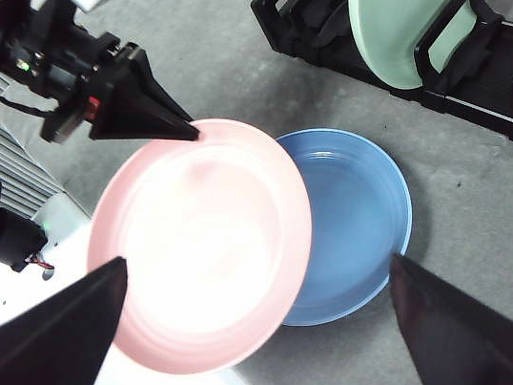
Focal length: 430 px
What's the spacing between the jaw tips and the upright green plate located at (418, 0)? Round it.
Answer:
The straight-line distance between the gripper tips and the upright green plate located at (418, 0) is 38 centimeters.
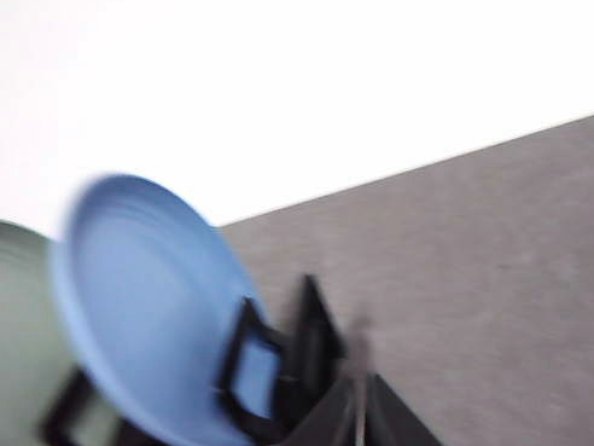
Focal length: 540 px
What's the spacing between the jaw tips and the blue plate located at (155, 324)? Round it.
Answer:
The straight-line distance between the gripper tips and the blue plate located at (155, 324) is 27 centimeters.
